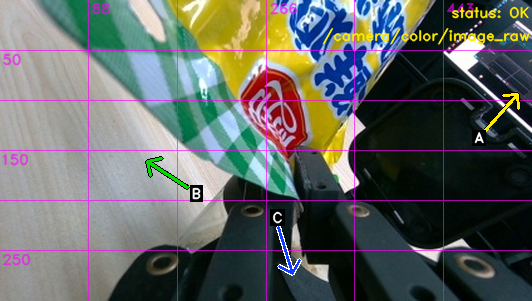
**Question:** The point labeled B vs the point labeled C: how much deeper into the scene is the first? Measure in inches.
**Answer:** 4.5 inches

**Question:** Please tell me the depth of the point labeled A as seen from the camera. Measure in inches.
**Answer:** 55.9 inches

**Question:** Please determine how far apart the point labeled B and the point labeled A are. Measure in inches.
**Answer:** 74.3 inches

